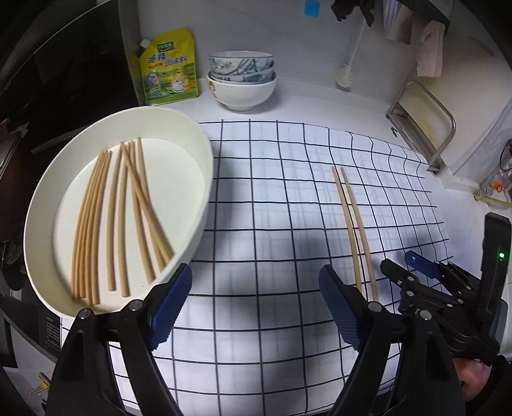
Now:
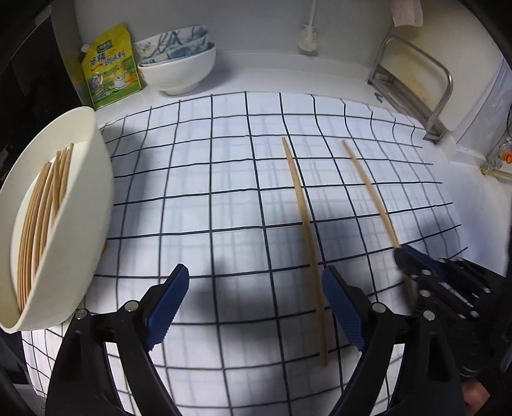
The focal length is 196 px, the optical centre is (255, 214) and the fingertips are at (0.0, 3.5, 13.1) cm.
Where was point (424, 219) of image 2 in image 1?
[421, 232]
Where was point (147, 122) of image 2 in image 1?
[220, 133]
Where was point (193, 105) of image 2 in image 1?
[262, 126]
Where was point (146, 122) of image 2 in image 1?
[219, 133]
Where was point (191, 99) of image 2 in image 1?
[261, 121]
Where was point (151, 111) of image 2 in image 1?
[223, 124]
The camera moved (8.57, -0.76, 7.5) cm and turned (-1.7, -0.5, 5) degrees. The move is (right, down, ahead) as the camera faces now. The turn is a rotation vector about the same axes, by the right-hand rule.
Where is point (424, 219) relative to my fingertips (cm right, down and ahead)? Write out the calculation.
Match in image 1: (421, 232)
Lens distortion: too large to triangulate
Depth by eye ≈ 18.1 cm
Right of the camera ≈ 21.5 cm
Down from the camera ≈ 0.7 cm
From the fingertips = (right, down, depth) − fingertips = (21.5, 0.7, 18.1) − (0.0, 3.5, 13.1) = (21.5, -2.8, 5.0) cm
Between the fingers? no
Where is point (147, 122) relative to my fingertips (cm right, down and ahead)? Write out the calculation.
Match in image 1: (220, 133)
Lens distortion: too large to triangulate
Depth by eye ≈ 22.7 cm
Right of the camera ≈ -15.6 cm
Down from the camera ≈ -13.2 cm
From the fingertips = (right, down, depth) − fingertips = (-15.6, -13.2, 22.7) − (0.0, 3.5, 13.1) = (-15.6, -16.7, 9.6) cm
Between the fingers? no
